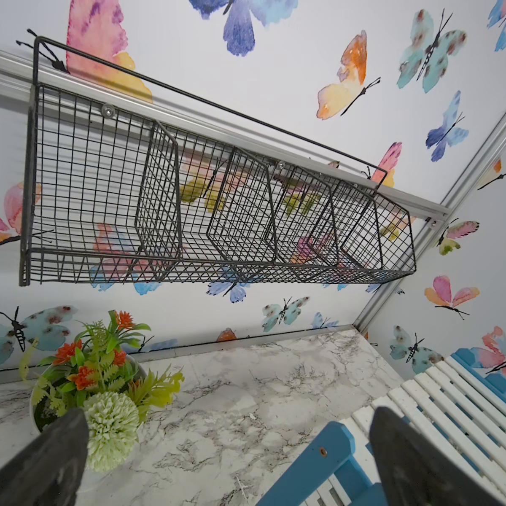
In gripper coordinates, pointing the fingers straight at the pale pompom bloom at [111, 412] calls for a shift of 10.7 centimeters to the left and 15.8 centimeters down.
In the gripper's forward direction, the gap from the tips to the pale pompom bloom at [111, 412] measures 11.7 centimeters.
